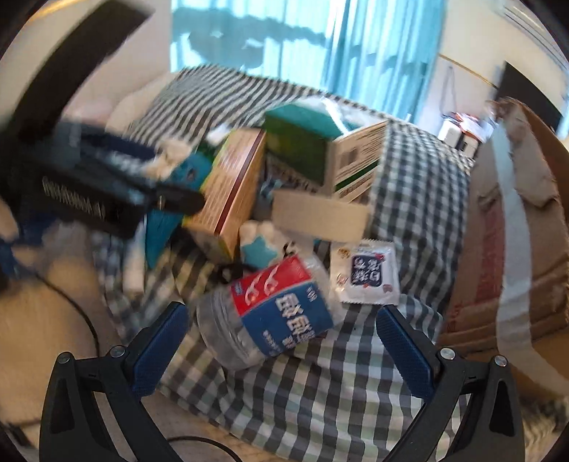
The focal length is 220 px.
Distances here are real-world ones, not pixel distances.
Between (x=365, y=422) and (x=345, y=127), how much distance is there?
221 millimetres

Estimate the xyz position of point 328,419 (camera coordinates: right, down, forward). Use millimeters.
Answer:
(30, 129, 112)

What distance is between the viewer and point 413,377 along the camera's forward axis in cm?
6.2

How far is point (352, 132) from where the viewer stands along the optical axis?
157 mm

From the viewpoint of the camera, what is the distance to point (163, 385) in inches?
4.90

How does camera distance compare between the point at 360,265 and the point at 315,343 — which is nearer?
the point at 315,343

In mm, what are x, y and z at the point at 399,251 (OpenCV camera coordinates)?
(114, 19, 202)

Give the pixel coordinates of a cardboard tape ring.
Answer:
[320, 216]

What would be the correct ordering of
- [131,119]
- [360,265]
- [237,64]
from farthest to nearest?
[237,64] → [131,119] → [360,265]

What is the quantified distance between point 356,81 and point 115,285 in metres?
2.26

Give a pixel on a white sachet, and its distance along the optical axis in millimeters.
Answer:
[368, 273], 188 millimeters

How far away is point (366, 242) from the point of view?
0.684 feet

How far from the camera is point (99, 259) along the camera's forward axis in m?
0.13

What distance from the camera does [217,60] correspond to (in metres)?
0.82

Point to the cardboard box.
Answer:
(520, 227)

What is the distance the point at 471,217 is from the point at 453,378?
21.5cm

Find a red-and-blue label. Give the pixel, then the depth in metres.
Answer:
[273,308], 0.133 metres

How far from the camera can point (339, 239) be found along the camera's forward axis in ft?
0.56

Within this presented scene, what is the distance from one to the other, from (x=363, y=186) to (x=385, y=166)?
60 mm

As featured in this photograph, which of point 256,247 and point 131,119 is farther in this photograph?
point 131,119

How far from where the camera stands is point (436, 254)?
200mm
